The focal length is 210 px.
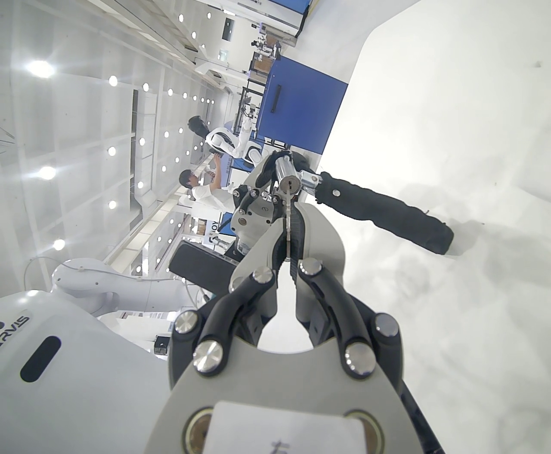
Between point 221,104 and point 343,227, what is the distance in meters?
7.148

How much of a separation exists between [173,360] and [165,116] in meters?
6.798

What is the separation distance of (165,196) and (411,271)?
7.031 m

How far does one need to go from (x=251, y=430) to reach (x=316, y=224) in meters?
0.081

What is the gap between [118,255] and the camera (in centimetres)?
472.5

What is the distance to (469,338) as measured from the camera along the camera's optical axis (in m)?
0.208

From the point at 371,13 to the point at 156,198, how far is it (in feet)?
20.705

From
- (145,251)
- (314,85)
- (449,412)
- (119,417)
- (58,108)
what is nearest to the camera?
(449,412)

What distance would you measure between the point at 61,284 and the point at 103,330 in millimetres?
174

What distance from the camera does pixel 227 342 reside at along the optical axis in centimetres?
6.2

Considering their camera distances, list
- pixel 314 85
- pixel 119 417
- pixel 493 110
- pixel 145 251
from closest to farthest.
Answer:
pixel 493 110
pixel 119 417
pixel 314 85
pixel 145 251

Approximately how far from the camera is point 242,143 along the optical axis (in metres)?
2.142

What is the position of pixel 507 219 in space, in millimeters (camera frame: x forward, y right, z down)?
(203, 241, 2)

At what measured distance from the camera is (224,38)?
551.6 cm

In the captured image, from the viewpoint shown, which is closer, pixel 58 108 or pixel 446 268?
pixel 446 268

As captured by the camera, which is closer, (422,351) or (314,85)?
(422,351)

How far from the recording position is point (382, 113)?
1.485ft

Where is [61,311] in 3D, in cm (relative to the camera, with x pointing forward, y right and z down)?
(31.6, -35.5, 15.6)

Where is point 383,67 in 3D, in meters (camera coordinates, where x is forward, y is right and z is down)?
(0.478, 0.255, -0.358)

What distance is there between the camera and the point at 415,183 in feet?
1.081

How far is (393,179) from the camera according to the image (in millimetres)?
378

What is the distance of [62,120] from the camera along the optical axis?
3073 mm
